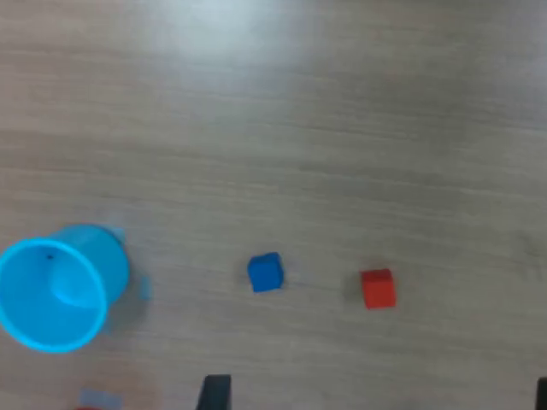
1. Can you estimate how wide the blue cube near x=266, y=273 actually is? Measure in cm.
3.4cm.
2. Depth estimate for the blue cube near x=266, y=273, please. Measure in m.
0.456m.
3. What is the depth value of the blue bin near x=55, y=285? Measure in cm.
49.9cm.
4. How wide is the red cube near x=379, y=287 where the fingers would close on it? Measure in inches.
1.1in.
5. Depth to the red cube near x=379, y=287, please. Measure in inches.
17.6in.
